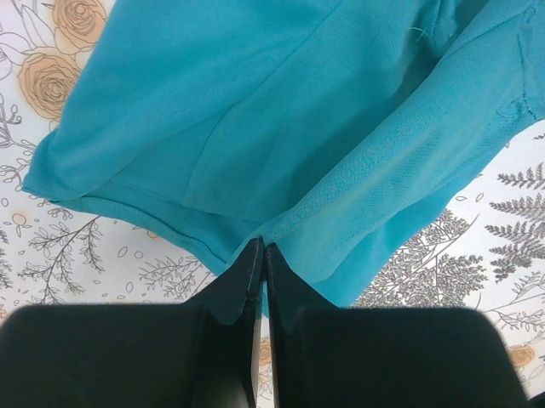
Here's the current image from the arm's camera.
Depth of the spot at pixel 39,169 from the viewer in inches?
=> 7.2
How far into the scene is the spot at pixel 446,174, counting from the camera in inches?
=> 7.3
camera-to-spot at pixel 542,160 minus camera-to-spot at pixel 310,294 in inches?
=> 4.6
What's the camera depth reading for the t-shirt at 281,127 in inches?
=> 7.4
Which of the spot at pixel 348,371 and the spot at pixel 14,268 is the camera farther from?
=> spot at pixel 14,268
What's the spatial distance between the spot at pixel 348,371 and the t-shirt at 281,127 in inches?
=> 6.6
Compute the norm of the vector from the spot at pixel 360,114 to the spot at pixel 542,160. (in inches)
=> 4.8
